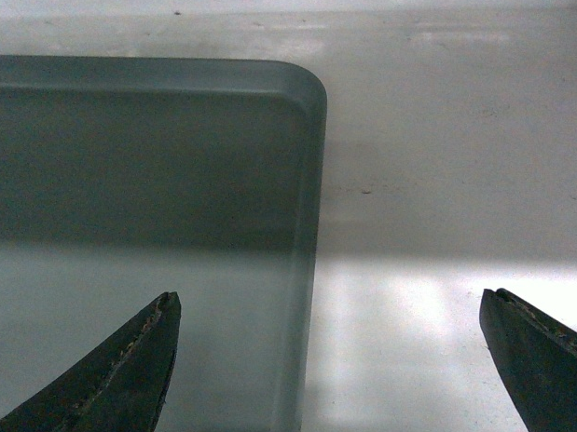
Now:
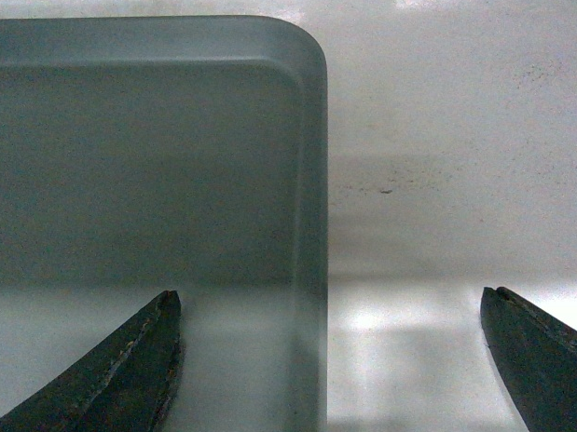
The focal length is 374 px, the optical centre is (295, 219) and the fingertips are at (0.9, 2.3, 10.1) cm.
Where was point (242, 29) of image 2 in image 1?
[265, 70]
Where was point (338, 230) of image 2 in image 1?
[327, 220]
